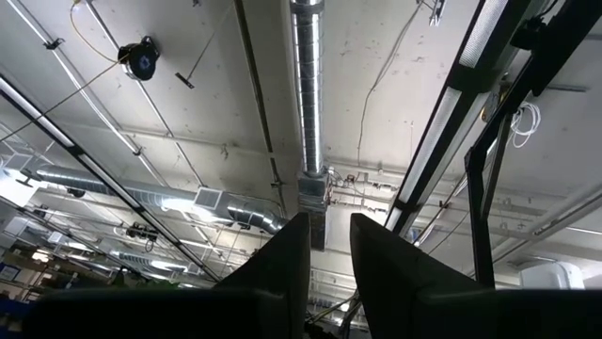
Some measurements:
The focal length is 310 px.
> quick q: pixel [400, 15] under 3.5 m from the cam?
yes
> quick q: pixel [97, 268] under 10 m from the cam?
yes
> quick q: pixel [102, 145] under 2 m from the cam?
no
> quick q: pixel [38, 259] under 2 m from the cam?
no
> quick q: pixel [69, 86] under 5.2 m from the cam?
yes
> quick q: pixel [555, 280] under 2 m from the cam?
no
